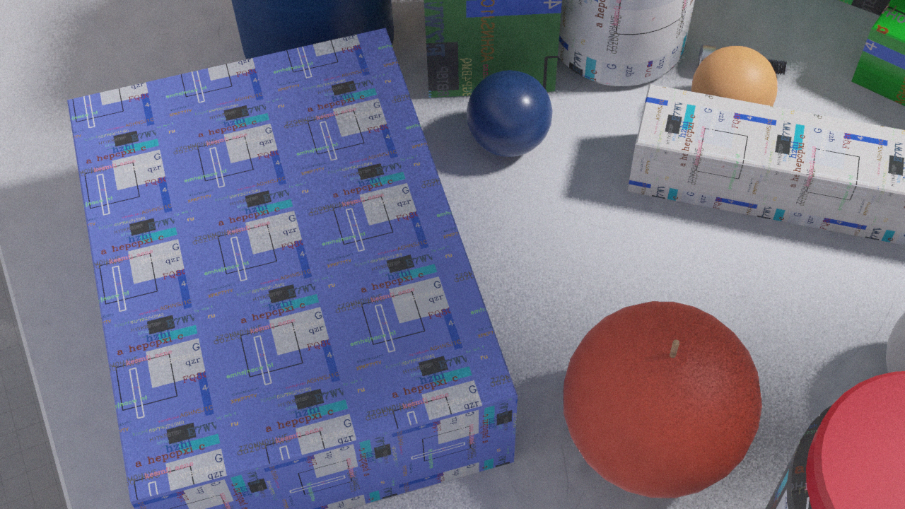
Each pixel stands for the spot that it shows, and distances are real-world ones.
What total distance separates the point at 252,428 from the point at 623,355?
0.15 metres

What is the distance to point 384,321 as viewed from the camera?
508 millimetres

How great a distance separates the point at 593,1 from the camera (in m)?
0.61

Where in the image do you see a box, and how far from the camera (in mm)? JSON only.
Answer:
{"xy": [285, 287], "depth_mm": 518}

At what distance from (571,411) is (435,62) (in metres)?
0.22

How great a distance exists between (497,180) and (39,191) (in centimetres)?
23.3

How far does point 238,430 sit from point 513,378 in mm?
140

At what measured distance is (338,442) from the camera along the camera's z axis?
47.9cm

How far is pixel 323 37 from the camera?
0.63 metres

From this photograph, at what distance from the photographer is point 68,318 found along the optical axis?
0.59 m

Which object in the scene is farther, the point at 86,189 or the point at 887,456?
the point at 86,189

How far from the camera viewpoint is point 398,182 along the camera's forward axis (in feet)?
1.79

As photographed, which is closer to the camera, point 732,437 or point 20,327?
point 732,437

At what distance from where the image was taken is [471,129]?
2.035 feet

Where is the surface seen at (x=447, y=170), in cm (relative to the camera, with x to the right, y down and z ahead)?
(-0.3, -4.3, 63.3)

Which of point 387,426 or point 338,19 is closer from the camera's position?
point 387,426

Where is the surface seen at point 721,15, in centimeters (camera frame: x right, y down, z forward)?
(15.0, -13.3, 68.8)

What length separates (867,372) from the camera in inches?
22.25
